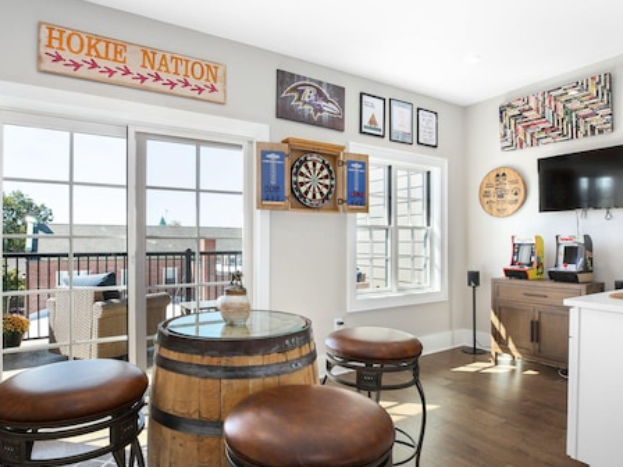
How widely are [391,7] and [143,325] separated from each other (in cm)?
275

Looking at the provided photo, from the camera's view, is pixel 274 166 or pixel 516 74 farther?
pixel 516 74

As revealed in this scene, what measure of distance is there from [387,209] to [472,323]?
5.55ft

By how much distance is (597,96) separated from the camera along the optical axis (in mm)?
3734

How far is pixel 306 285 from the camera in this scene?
353cm

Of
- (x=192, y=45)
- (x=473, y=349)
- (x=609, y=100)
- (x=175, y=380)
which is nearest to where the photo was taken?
(x=175, y=380)

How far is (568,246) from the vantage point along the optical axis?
381 centimetres

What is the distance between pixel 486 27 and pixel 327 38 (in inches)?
45.8

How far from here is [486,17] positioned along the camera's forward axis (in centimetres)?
296

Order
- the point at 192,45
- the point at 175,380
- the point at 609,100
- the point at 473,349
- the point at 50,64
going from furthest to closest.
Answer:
the point at 473,349 → the point at 609,100 → the point at 192,45 → the point at 50,64 → the point at 175,380

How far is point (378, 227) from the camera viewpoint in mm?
4224

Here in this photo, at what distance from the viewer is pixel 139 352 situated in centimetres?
277

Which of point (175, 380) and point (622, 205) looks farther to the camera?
point (622, 205)

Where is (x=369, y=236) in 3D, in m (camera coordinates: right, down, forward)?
(0.59, 0.04, 4.22)

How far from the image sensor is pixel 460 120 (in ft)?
15.9

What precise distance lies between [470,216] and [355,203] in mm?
1766

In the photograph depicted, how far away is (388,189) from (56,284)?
10.2ft

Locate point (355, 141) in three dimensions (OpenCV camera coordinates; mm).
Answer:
(406, -863, 3889)

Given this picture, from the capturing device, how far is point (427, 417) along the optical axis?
8.97 ft

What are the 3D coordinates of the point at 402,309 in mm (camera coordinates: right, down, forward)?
(932, 785, 4209)

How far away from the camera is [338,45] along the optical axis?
3.32 m

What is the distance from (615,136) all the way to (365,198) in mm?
2204

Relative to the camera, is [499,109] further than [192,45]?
Yes
